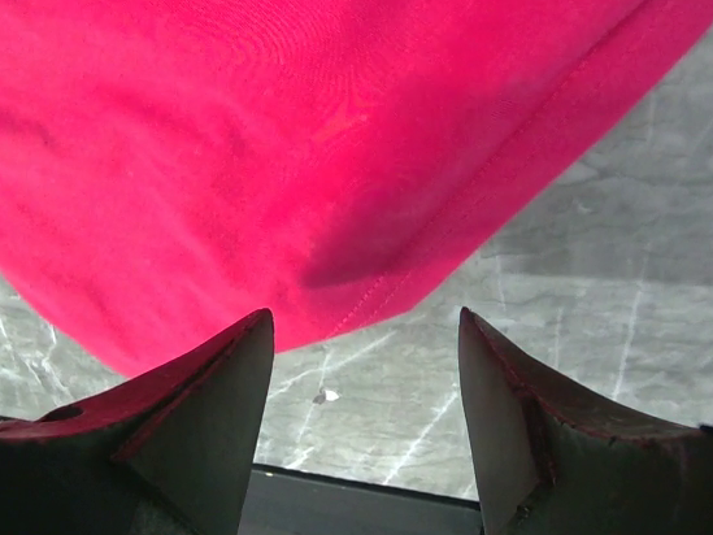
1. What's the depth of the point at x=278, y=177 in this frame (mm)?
153 millimetres
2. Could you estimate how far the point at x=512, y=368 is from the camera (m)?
0.097 metres
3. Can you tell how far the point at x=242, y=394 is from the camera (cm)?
11.9 centimetres
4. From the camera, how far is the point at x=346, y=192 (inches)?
5.9 inches
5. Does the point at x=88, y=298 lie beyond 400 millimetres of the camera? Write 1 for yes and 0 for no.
0
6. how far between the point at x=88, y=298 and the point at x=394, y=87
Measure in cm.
14.3 centimetres
